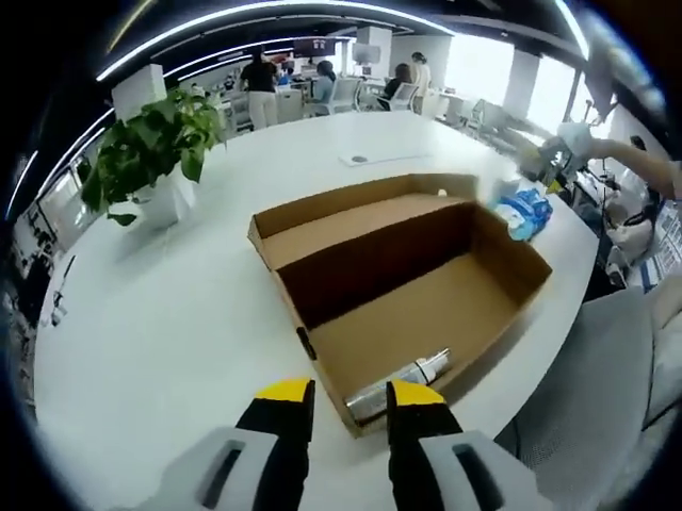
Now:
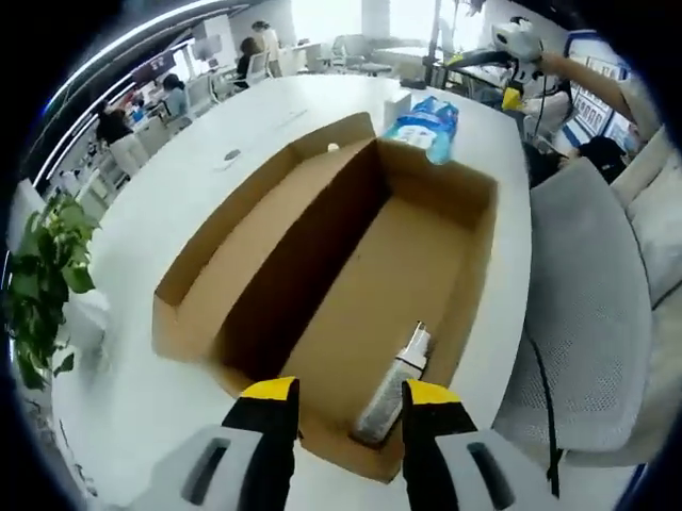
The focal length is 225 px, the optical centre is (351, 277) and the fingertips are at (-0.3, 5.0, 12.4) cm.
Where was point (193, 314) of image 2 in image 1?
[274, 248]
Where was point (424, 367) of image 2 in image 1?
[431, 381]
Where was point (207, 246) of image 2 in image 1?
[306, 213]
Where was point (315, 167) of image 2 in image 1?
[423, 200]
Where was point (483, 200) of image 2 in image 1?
[534, 281]
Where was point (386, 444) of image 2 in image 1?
[368, 424]
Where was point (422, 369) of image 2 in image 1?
[428, 382]
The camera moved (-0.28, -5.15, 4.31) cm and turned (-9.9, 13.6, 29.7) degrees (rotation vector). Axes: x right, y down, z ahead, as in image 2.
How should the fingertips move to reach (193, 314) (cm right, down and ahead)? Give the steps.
Same point in image 1: (274, 248)
Lens distortion: too large to triangulate
Estimated depth ≈ 18.1 cm
Right of the camera ≈ -15.7 cm
Down from the camera ≈ 3.7 cm
From the fingertips = (right, down, depth) - fingertips = (-15.7, 3.7, 18.1) - (-0.3, 5.0, 12.4) = (-15.4, -1.3, 5.7) cm
Between the fingers? no
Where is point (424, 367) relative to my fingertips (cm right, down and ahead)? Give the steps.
Same point in image 1: (431, 381)
Lens distortion: large, but it has little effect on this depth
With the camera's turn undone = (431, 381) rotated by (9.9, -13.6, -29.7) degrees = (401, 299)
Parallax in y = 299 - 367 = -68 px
Pixels from centre = 299 - 277 = 22 px
Depth = (focal length * move down - pixels from centre * move ahead) / parallax = (225 * (-5.15) - 22 * 4.31) / (-68) = (-1158.75 - 94.82) / (-68) = -1253.57 / (-68) = 18.4 cm
Right of the camera ≈ 6.6 cm
Down from the camera ≈ 8.1 cm
From the fingertips = (right, down, depth) - fingertips = (6.6, 8.1, 18.4) - (-0.3, 5.0, 12.4) = (6.9, 3.1, 6.0) cm
Between the fingers? no
